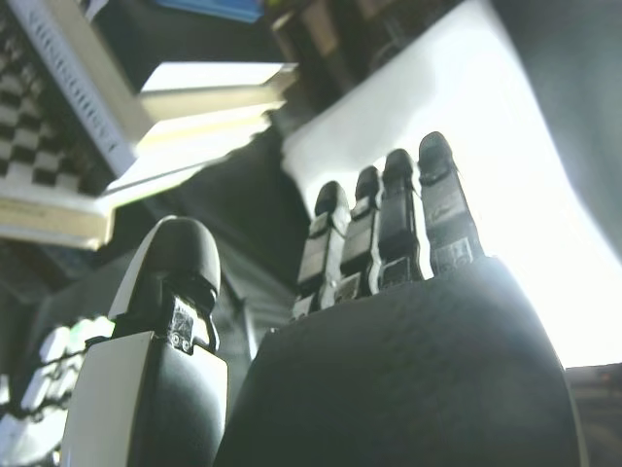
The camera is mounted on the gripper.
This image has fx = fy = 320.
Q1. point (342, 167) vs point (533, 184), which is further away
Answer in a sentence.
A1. Point (342, 167) is deeper.

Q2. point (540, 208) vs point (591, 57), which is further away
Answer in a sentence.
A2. Point (540, 208) is deeper.

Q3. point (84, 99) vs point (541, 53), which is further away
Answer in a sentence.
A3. Point (541, 53) is deeper.

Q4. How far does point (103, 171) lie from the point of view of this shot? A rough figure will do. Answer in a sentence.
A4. I'd estimate 27cm.

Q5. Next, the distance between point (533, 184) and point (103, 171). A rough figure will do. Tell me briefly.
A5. Around 80cm, point to point.

